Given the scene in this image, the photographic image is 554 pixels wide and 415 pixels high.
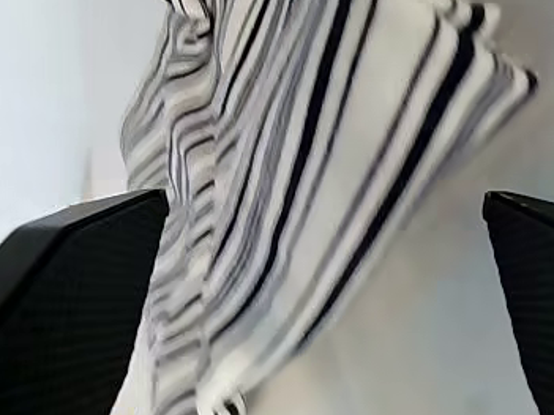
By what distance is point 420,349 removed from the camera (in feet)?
0.368

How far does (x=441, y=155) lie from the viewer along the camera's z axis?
96 mm

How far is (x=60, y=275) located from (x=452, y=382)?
0.081 meters

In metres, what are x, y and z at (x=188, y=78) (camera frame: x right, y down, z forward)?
(-0.043, -0.065, 0.243)

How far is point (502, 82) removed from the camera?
3.40 inches

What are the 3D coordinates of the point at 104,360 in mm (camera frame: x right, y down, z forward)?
(-26, 24, 80)

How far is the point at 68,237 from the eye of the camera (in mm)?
72

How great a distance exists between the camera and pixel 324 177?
4.65 inches

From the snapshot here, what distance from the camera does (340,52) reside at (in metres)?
0.105

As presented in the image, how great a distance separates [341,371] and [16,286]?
0.337 ft

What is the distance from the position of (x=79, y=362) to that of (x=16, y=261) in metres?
0.017

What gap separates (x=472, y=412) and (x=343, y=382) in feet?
0.167

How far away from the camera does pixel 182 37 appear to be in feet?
0.806

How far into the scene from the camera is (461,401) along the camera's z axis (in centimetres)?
10.0

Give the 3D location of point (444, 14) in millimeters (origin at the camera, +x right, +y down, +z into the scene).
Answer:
(32, -37, 86)

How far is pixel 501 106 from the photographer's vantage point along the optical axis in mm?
88

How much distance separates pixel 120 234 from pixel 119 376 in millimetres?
24
